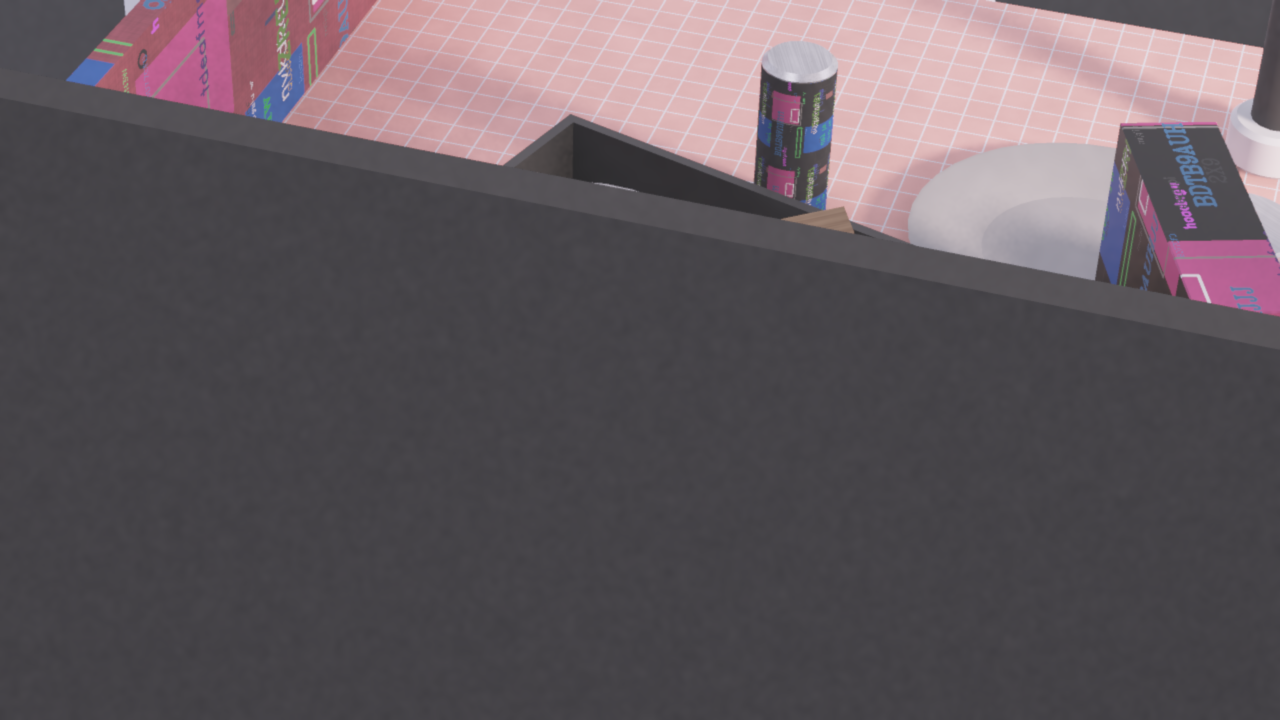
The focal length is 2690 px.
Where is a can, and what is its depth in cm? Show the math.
Position in the image: (796, 121)
Edges: (788, 196), (801, 41)
Size in pixels = sqrt((801 - 788)^2 + (196 - 41)^2) = 156 px
Actual size: about 11.0 cm
Distance from the camera = focal length * actual size / size in pixels = 2690 * 11.0 / 156 = 189.7 cm
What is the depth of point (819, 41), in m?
2.141
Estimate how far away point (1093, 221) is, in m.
1.941
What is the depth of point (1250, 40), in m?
3.827
